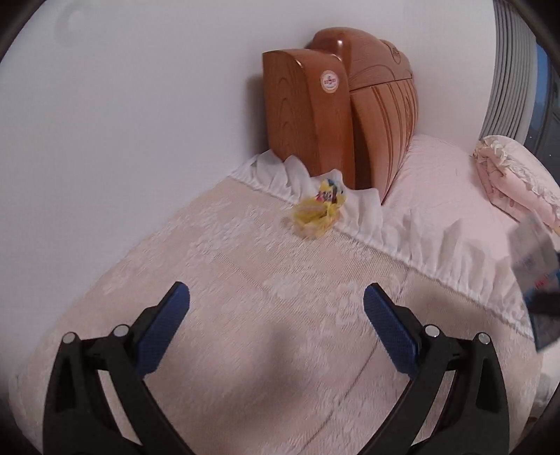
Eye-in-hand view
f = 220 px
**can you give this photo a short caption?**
a robot gripper reaches over a pale, ruffled surface toward a small crumpled yellow item.

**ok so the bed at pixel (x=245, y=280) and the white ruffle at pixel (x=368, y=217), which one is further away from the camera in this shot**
white ruffle

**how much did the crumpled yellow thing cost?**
i can't tell what it cost from a photo.

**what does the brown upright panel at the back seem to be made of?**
wood, or something wood-look

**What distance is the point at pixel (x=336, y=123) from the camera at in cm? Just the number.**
29.9

